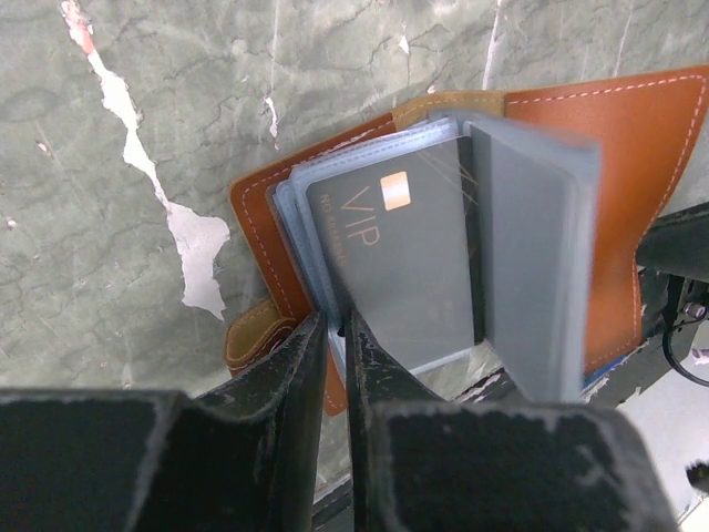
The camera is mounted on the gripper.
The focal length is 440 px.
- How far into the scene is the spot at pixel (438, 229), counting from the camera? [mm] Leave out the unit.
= 145
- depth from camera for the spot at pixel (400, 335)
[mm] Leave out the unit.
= 161
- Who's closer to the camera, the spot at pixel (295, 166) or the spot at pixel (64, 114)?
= spot at pixel (64, 114)
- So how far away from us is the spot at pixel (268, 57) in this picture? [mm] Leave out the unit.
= 116
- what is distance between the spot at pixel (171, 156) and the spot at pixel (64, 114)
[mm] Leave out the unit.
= 24
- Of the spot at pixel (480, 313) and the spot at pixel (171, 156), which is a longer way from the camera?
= spot at pixel (480, 313)
